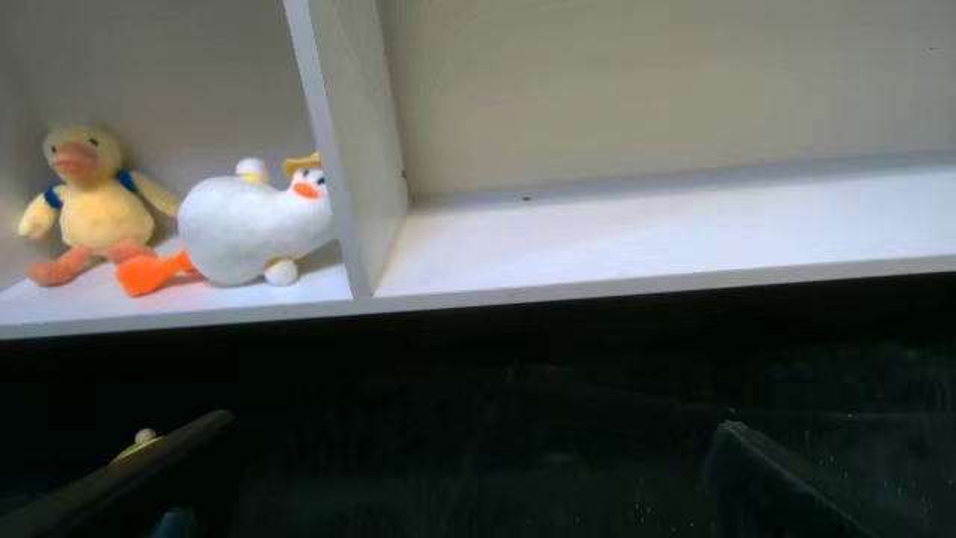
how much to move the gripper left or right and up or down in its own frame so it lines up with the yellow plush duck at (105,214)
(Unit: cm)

31 cm to the left, then 7 cm down

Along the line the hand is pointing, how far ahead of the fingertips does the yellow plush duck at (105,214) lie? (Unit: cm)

~30 cm

